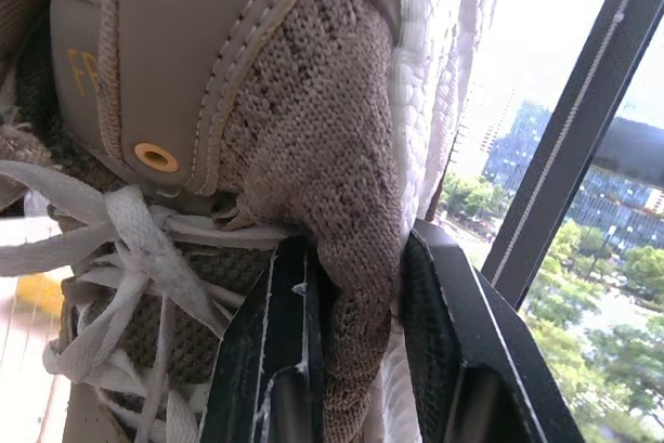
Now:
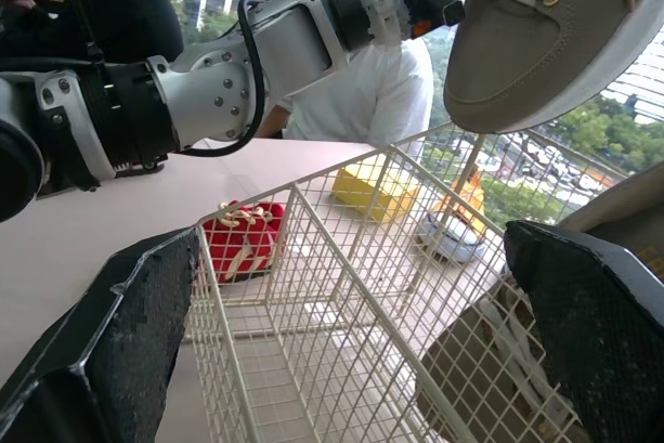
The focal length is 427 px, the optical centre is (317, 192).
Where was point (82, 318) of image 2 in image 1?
on the gripper
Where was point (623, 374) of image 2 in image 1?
on the gripper
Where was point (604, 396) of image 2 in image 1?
on the gripper
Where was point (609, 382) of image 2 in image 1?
on the gripper
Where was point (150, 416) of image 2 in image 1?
on the gripper
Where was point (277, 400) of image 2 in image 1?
out of view
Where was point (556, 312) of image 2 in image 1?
on the gripper
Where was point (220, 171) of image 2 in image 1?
out of view
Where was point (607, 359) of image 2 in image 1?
on the gripper
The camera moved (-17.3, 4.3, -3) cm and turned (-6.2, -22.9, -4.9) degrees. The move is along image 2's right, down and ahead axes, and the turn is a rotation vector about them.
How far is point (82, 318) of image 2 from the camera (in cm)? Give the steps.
Match in image 1: it moves with the camera, so can't triangulate
Depth by eye ≈ 6.3 cm
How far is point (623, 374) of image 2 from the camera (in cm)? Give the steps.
Match in image 1: it moves with the camera, so can't triangulate
Depth by eye ≈ 6.4 cm
